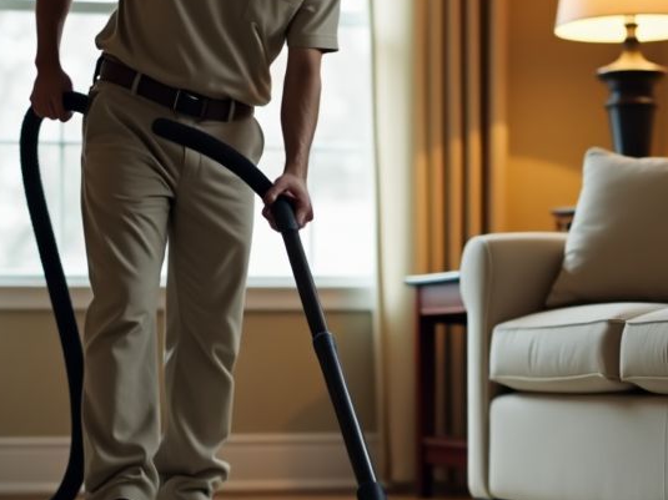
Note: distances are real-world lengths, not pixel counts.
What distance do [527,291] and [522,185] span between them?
64.6 inches

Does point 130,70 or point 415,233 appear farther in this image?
point 415,233

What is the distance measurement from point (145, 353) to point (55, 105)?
49cm

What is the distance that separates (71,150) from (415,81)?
1.10 m

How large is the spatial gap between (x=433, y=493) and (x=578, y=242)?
1.35 m

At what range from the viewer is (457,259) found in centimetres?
536

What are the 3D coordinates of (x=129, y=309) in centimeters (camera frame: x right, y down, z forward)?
(-37, 11, 316)

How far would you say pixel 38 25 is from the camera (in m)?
3.18

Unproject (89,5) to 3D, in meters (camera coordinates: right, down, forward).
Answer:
(-0.78, -0.78, 5.42)

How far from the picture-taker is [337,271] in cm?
555

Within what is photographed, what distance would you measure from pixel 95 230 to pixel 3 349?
2.17 meters

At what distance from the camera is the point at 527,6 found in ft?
18.6

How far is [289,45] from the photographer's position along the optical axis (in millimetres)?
3343

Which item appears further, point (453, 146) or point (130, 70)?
point (453, 146)

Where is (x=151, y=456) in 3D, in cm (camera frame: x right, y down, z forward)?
(-34, 38, 321)

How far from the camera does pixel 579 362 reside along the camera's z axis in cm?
348

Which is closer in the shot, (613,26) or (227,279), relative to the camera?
(227,279)

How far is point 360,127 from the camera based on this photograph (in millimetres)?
5598

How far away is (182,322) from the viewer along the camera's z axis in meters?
3.33

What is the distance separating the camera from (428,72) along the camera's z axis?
541 cm

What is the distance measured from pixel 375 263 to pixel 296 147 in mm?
2176
